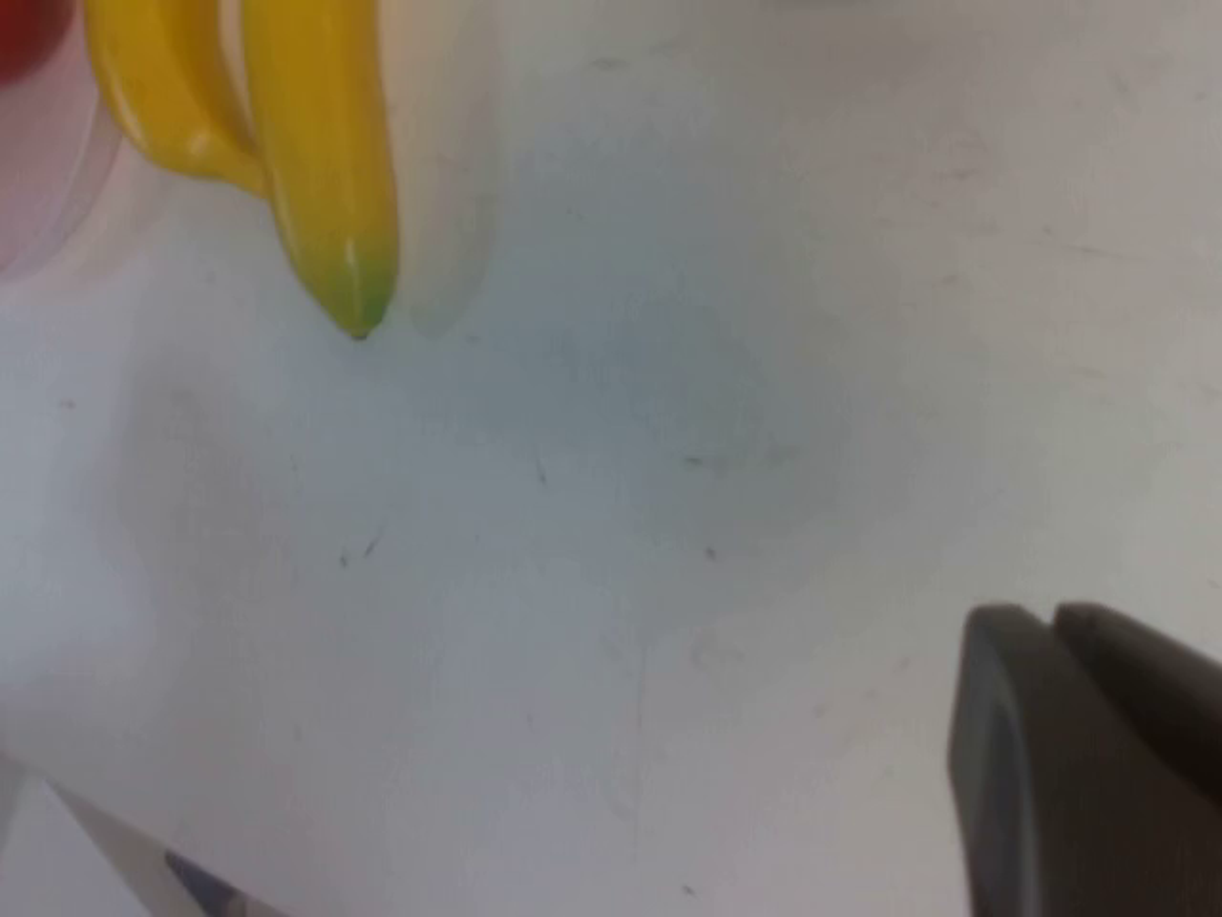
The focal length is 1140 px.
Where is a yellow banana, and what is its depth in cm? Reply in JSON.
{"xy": [312, 48], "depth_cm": 31.2}
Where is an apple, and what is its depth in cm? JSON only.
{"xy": [35, 27], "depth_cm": 39.3}
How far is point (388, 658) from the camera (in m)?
0.344
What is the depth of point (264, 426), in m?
0.361
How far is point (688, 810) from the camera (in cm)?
30.3
